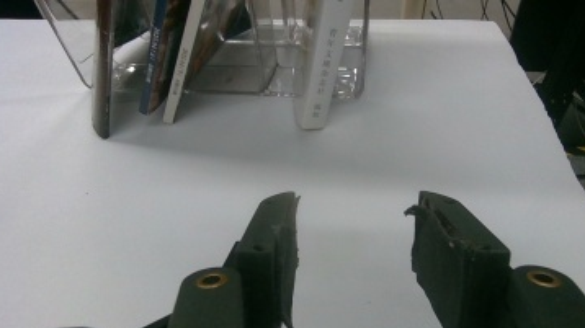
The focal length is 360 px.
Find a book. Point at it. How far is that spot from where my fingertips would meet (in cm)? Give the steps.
Where the fingertips would meet: at (353, 217), depth ~ 11.2 cm
Book: at (165, 28), depth ~ 20.5 cm
Forward = object depth - fingertip depth = 20.5 - 11.2 = 9.3 cm
Right of the fingertips ~ -10.1 cm
Down from the fingertips ~ -10.4 cm
Total distance = sqrt(forward**2 + right**2 + down**2) = sqrt(9.3**2 + (-10.1)**2 + (-10.4)**2) = 17.2 cm
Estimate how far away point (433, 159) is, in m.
0.232
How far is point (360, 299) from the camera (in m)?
0.165
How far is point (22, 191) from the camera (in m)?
0.222
